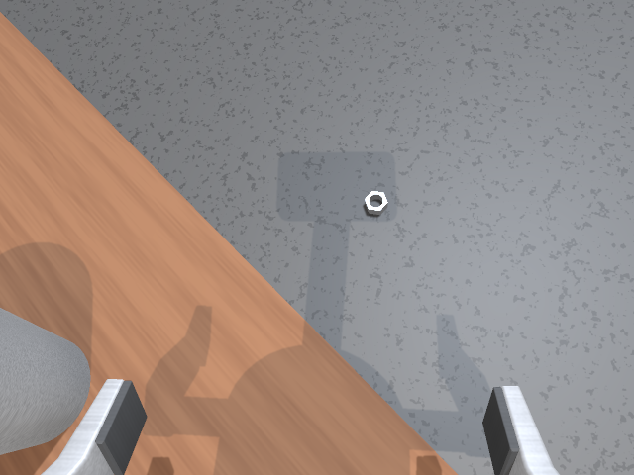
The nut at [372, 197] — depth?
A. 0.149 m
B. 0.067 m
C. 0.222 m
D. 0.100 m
C
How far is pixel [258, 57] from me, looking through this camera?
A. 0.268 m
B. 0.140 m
A
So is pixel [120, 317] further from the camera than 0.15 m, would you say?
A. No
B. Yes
B
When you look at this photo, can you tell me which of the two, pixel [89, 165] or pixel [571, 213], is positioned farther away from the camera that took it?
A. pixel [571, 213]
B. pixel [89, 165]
B
